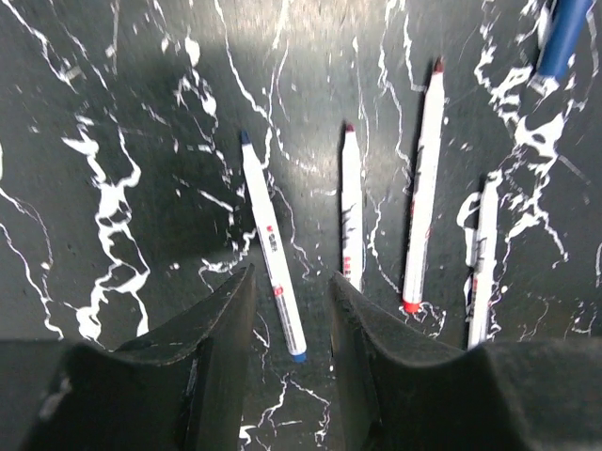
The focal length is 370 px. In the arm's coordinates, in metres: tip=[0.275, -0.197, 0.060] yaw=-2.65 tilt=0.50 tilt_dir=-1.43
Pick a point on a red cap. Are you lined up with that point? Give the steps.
Red cap: at (410, 307)
Where the gripper would land: (277, 237)
Offset right in the picture ≈ 0.076 m
Offset up in the picture ≈ -0.050 m
Picture right, in the arm's axes = (cos(yaw), sin(yaw)) = (cos(-2.65), sin(-2.65)) = (-0.882, -0.472)
Picture up, in the arm's axes = (-sin(yaw), cos(yaw)) = (0.472, -0.882)
Move = offset right × picture right + offset up × picture up = 0.076 × (-0.882, -0.472) + (-0.050) × (0.472, -0.882) = (-0.091, 0.008) m
Target = tip + move = (0.275, -0.197) + (-0.091, 0.008) = (0.184, -0.189) m
Distance to move = √((-0.091)² + 0.008²) = 0.091 m
Lined up (within 0.02 m)? 0.091 ≥ 0.02, so no
